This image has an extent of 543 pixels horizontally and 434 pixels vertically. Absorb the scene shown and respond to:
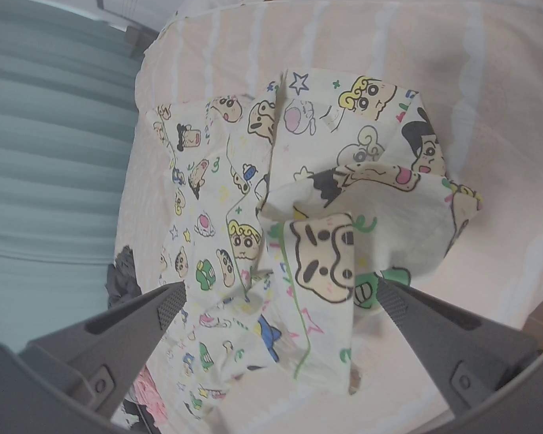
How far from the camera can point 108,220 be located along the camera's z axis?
1330 millimetres

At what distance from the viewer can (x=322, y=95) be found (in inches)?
6.35

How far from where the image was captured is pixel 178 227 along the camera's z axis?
0.371 meters

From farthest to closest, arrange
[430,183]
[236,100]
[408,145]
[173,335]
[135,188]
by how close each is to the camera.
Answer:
[135,188], [173,335], [236,100], [408,145], [430,183]

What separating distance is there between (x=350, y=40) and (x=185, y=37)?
0.857 ft

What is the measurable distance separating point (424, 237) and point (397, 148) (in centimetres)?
6.2

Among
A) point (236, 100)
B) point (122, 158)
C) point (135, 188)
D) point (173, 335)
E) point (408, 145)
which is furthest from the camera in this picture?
point (122, 158)

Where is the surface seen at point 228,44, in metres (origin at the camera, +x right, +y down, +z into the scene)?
(-0.060, -0.226, 0.209)

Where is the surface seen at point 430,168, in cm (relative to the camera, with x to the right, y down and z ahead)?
(9.9, -2.7, 10.3)

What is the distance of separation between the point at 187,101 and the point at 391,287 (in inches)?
13.30

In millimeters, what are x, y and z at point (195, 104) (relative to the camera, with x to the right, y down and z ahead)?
(-116, -165, 266)

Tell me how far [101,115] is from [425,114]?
164.4cm

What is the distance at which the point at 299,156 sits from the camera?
0.602 ft

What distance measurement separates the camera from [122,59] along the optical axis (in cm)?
93.8

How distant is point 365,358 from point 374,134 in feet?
0.573

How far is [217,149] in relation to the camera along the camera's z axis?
0.260 metres

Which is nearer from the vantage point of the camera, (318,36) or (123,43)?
(318,36)

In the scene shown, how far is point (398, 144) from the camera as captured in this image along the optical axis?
0.117 m

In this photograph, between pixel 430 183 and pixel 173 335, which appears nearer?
pixel 430 183

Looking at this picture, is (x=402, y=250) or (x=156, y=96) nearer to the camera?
(x=402, y=250)

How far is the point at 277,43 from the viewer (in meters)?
0.179

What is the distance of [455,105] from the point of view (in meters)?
0.089

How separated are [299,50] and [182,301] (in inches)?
9.37
